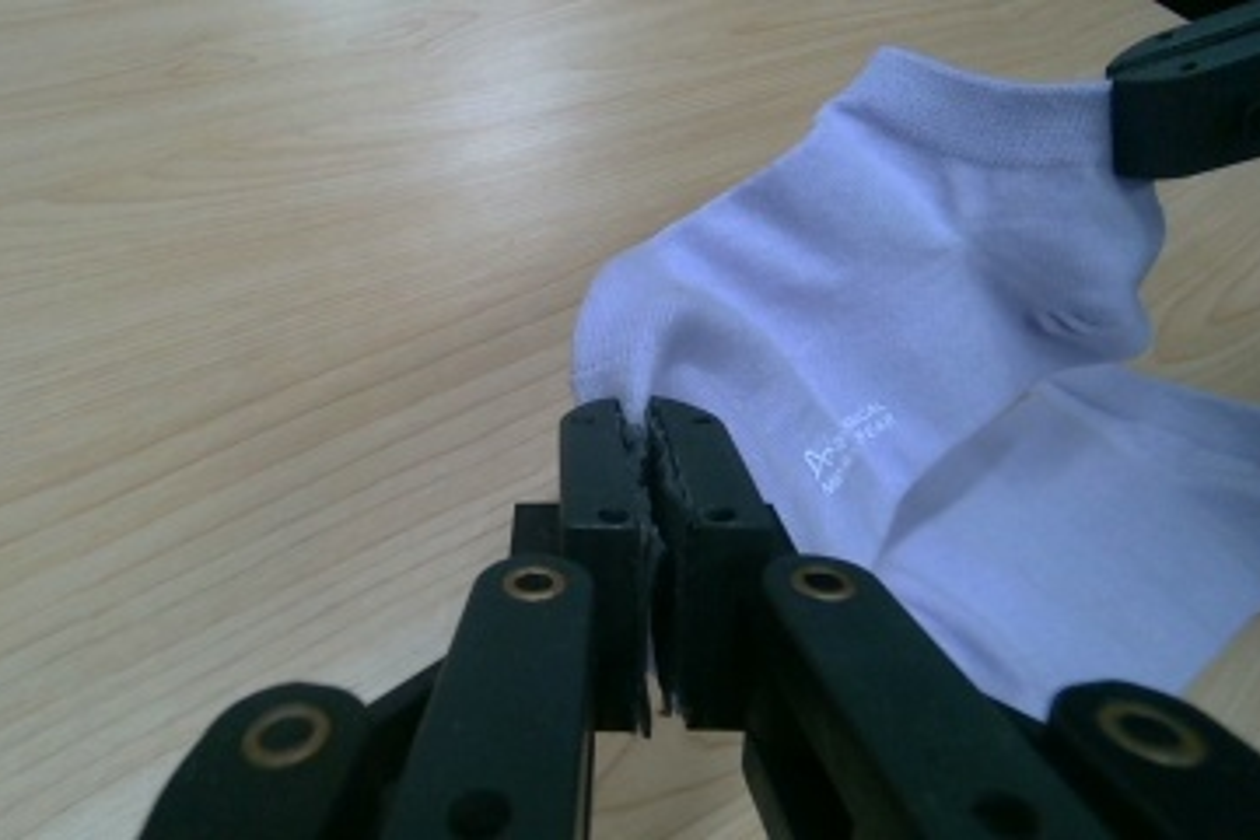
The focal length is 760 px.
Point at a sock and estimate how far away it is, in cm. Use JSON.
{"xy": [908, 271], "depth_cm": 16.7}
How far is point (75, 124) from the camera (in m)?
0.256
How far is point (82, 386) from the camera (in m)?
0.200
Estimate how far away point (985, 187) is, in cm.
16.3
